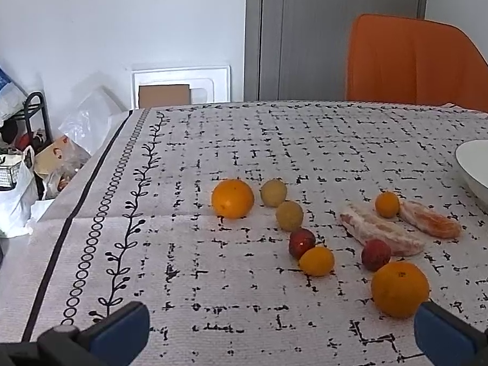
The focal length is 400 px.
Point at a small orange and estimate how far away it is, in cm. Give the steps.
Pixel: (400, 286)
Edge pixels: (380, 309), (417, 267)
Apparent size = √((417 - 380)² + (309 - 267)²) = 56 px
Actual size ≈ 3.9 cm
Distance from the camera = focal length · actual size / apparent size = 400 · 3.9 / 56 = 27.9 cm
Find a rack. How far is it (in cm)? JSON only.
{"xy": [34, 103], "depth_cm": 161.0}
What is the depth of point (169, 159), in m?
0.479
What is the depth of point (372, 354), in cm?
24.9
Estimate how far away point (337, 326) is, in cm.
27.1
